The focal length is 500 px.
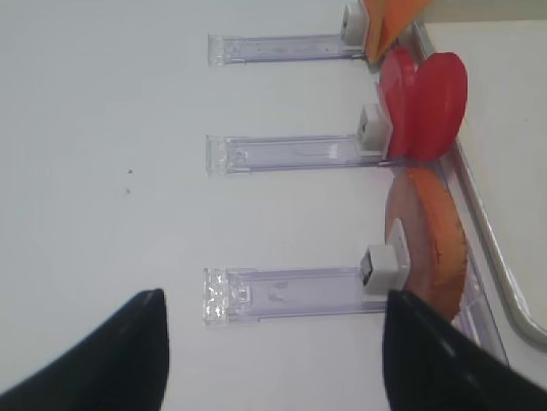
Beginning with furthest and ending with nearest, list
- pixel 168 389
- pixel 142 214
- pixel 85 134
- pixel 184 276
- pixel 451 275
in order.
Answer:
1. pixel 85 134
2. pixel 142 214
3. pixel 184 276
4. pixel 168 389
5. pixel 451 275

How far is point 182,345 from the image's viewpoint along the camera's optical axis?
32.5 centimetres

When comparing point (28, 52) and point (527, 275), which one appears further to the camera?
point (28, 52)

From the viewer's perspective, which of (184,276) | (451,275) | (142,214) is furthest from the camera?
(142,214)

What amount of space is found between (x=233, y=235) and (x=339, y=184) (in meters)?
0.096

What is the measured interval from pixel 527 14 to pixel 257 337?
437 mm

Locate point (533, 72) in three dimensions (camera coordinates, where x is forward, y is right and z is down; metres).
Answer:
(0.474, 0.246, -0.126)

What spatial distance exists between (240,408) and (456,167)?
0.811ft

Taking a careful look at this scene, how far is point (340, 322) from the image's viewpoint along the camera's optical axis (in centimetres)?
33.4

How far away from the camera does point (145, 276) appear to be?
0.353 meters

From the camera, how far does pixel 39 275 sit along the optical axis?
35.3cm

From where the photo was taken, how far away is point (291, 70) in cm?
48.1

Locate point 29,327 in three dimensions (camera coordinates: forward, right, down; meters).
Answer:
(0.332, -0.160, 0.080)

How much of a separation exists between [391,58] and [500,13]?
21.6 cm

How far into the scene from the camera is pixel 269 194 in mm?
395

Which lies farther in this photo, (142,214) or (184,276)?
(142,214)

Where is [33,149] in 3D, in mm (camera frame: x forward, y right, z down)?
(420, -202, -47)

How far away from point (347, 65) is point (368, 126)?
4.76 inches

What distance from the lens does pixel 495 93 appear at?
18.14 inches

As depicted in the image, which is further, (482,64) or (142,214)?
(482,64)

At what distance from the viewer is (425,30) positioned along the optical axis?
49.9cm

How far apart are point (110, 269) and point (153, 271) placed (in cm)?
3.0

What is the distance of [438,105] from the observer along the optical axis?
35.5 centimetres
